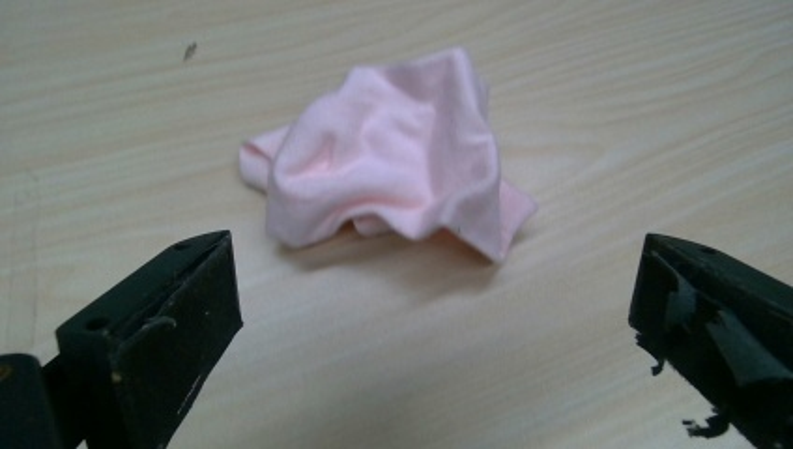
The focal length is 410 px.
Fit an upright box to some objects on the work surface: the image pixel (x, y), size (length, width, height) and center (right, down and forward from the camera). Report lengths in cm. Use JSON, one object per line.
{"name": "pink cloth", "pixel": [410, 150], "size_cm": [12.8, 6.7, 5.0], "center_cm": [-0.6, -2.6, 16.5]}

